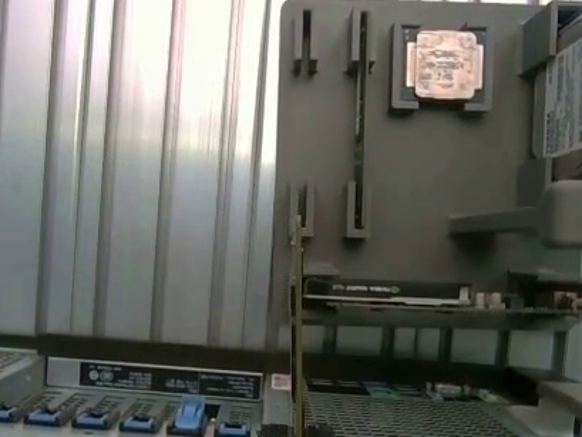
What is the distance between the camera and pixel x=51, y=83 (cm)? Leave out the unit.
38.4
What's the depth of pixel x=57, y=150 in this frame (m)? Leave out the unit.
0.381
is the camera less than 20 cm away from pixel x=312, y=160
No
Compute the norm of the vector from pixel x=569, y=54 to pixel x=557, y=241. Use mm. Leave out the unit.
146
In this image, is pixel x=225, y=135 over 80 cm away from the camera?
No
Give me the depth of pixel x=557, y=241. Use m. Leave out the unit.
0.244
